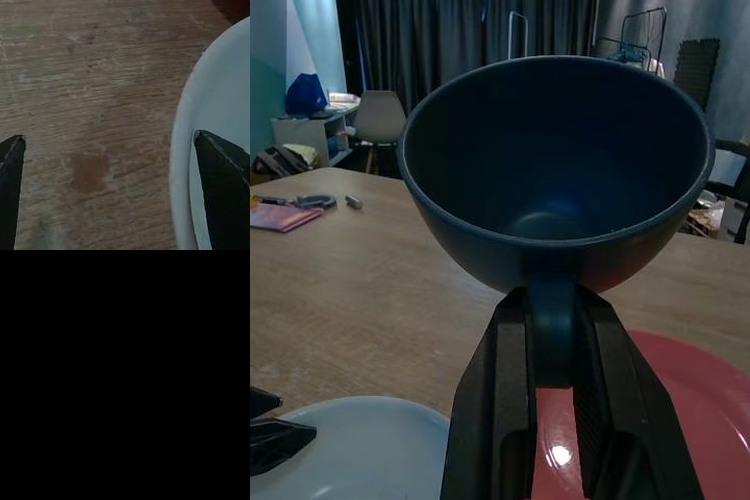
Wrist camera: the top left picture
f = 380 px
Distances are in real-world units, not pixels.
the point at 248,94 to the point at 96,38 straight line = 6.8 centimetres
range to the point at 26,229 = 12.5 centimetres
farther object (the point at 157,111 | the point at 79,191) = the point at 157,111
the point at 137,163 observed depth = 14.8 centimetres
